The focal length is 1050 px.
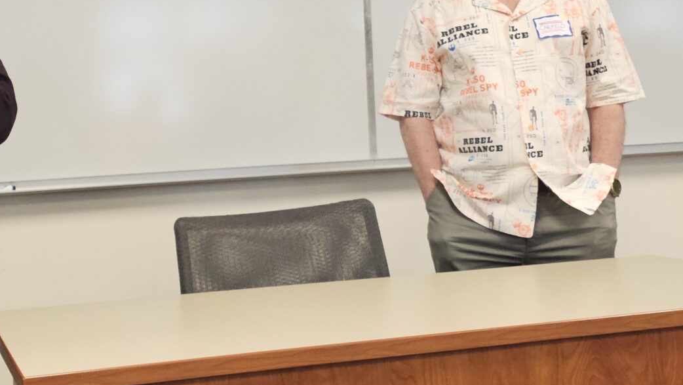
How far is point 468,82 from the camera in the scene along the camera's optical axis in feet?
7.86

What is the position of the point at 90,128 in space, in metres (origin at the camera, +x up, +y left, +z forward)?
(0.17, 0.69, 2.81)

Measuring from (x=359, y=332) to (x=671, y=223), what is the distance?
7.14 feet

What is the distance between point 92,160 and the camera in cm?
283

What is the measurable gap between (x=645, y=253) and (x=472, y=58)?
4.36ft

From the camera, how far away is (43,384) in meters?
1.28

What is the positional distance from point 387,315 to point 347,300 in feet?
0.56

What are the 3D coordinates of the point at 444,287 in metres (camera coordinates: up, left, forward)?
(-0.17, -0.18, 1.95)

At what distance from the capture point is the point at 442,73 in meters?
2.47

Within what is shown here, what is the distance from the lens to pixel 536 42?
239 cm

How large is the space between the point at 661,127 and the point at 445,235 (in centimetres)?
126

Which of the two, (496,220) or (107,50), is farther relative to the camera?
(107,50)

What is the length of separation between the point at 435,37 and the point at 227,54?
733 millimetres

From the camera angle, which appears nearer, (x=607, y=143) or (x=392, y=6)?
(x=607, y=143)

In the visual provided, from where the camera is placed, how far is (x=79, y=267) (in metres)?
2.85

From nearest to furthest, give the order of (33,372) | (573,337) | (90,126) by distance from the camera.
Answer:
(33,372), (573,337), (90,126)

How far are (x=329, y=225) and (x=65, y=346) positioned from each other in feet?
2.94

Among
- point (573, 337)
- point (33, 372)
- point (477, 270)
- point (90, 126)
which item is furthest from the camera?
point (90, 126)

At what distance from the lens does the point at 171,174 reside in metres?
2.90

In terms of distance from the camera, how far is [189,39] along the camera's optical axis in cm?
290

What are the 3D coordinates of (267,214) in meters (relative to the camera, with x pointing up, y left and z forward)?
(-0.05, 0.16, 2.25)

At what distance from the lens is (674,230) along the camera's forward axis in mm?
3477

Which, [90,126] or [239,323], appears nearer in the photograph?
[239,323]
